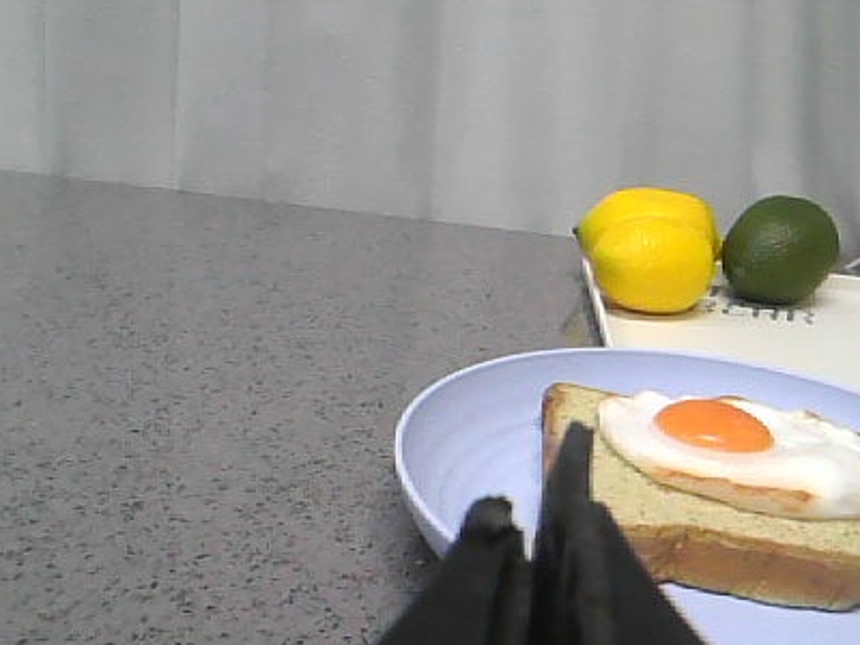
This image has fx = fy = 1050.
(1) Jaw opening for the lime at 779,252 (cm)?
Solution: 7.5
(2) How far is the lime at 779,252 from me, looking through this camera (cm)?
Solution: 63.6
